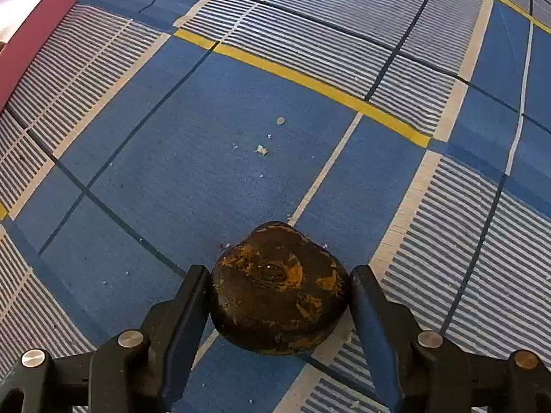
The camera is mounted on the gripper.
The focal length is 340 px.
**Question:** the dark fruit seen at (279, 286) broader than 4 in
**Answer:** No

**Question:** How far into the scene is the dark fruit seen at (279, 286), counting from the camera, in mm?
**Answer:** 105 mm

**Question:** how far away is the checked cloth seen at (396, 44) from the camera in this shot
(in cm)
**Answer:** 17.7 cm

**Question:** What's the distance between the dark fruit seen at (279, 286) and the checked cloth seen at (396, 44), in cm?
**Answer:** 14.9 cm

